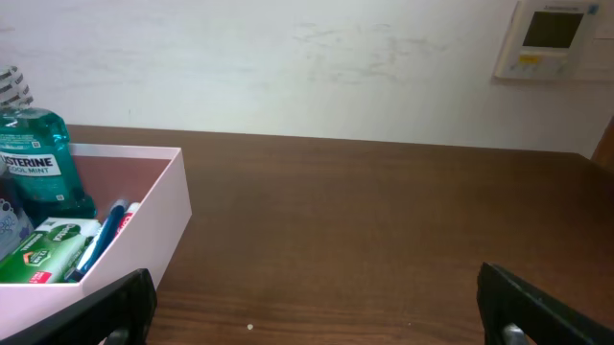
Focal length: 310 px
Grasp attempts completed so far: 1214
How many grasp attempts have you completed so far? 1214 grasp attempts
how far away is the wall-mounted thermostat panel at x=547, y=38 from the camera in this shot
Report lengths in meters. 0.510
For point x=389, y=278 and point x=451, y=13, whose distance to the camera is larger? point x=451, y=13
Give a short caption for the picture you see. Box of toiletries on a dark wooden surface
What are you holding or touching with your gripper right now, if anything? My gripper doesn't appear to be holding or touching anything.
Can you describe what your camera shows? A mostly empty dark brown wooden surface stands against a white wall, with a box of toiletries including a teal mouthwash bottle on the left, a light-coloured device with a dark screen on the wall at the upper right, and dark gripper fingers at the bottom corners.
